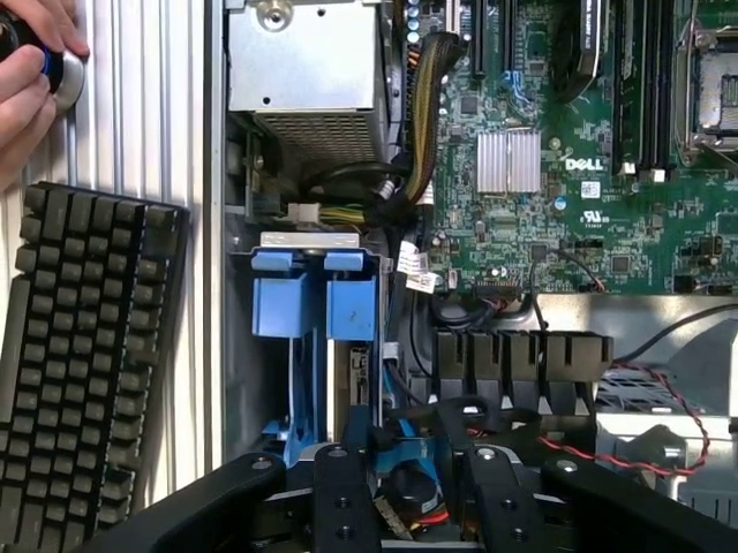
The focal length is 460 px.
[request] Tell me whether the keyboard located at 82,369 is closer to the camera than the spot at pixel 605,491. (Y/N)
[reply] N.
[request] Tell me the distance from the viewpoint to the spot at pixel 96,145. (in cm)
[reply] About 37.8 cm.
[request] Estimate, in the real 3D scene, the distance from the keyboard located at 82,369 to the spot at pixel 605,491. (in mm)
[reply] About 375 mm.
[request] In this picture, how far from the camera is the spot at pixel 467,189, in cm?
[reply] About 33.4 cm.
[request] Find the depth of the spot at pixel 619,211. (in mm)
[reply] About 326 mm.
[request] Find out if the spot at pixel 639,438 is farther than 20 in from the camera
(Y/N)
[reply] N.
